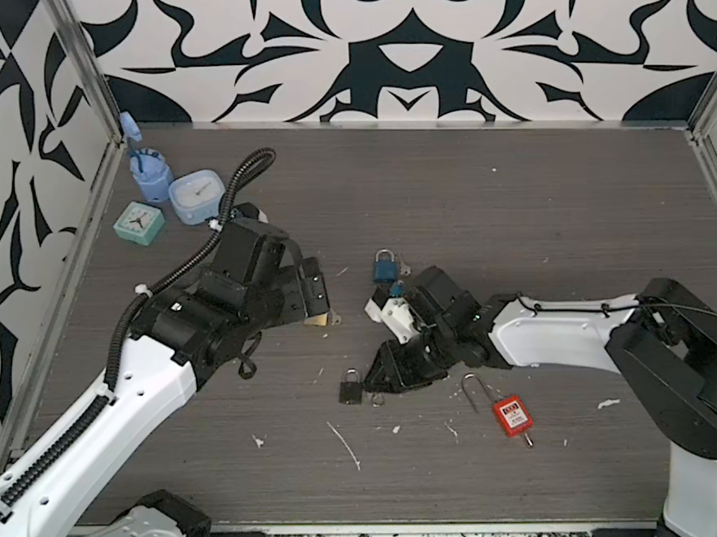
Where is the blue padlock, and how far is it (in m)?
(384, 272), 1.017 m
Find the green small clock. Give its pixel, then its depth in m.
(138, 222), 1.057 m
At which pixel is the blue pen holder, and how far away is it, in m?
(152, 172), 1.061 m
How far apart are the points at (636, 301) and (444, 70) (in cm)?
71.4
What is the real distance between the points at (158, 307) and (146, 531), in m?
0.244
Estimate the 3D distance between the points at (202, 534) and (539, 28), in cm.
93.4
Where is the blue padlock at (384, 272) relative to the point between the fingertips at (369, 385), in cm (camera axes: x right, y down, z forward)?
2.3, -14.7, 12.5
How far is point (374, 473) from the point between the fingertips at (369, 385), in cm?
11.8
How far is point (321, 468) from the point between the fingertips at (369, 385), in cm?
12.7
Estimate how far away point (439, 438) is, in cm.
86.2
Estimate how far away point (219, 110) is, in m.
1.257
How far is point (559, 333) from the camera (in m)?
0.601
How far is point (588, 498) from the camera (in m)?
0.812
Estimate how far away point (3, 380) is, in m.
0.927
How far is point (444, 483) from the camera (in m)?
0.821
